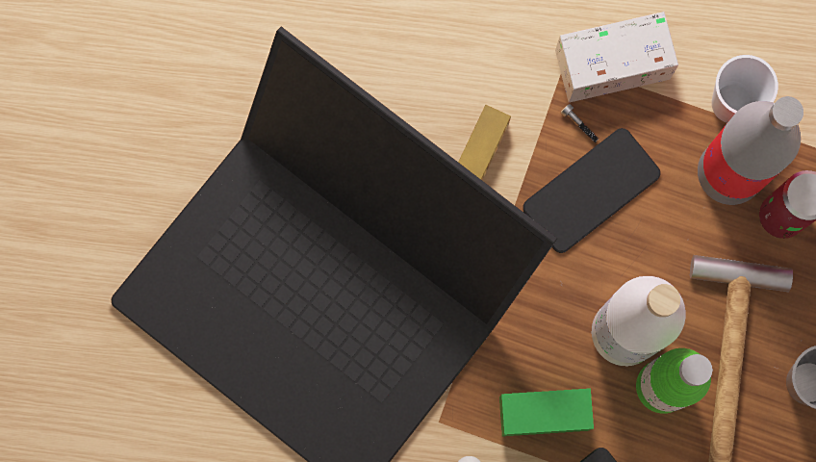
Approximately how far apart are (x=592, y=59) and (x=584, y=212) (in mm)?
172

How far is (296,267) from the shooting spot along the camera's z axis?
6.379 ft

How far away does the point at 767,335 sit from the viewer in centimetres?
194.4

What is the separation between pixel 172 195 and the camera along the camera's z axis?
1970mm

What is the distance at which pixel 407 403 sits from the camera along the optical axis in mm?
1920

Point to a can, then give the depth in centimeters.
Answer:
(790, 206), 183.2 centimeters

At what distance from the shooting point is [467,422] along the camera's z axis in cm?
192.9

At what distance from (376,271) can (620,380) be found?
11.67 inches

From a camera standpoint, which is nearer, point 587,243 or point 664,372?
point 664,372

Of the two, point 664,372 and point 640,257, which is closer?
point 664,372

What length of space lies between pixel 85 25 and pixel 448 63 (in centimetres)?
42.0

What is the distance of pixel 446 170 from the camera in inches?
69.73

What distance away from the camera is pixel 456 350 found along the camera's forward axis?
192.9cm

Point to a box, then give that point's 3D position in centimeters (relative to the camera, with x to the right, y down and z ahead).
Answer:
(616,57), at (23.1, -19.2, 192.8)

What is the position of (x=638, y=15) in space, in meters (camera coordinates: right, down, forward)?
(0.265, -0.247, 2.003)

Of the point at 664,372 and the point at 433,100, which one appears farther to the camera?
the point at 433,100

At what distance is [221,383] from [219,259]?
13.8cm

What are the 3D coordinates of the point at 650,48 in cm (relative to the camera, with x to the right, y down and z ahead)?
(26.9, -20.2, 192.9)

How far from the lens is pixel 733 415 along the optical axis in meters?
1.907
